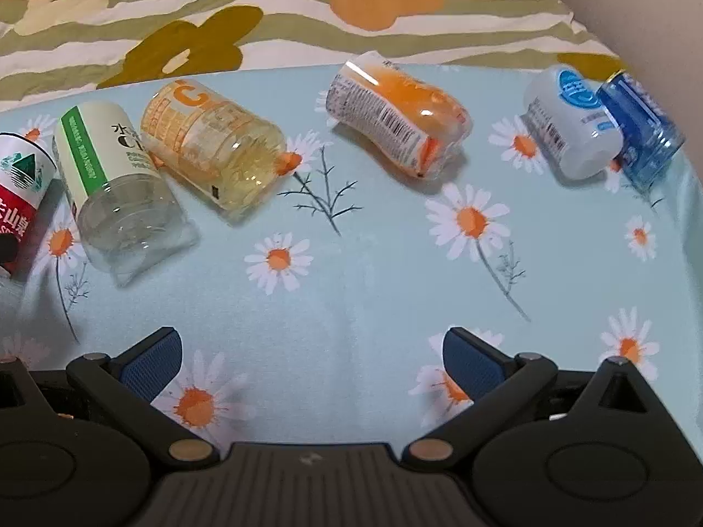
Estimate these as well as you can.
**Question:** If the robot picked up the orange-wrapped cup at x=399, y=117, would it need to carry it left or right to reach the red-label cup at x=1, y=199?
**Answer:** left

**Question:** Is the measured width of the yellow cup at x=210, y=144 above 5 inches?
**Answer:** nope

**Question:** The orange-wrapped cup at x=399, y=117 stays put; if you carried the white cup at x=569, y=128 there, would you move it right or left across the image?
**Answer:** left

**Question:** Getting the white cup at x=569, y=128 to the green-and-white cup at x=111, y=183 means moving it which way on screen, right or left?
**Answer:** left

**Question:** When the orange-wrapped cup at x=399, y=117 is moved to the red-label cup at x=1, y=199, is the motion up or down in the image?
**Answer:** down

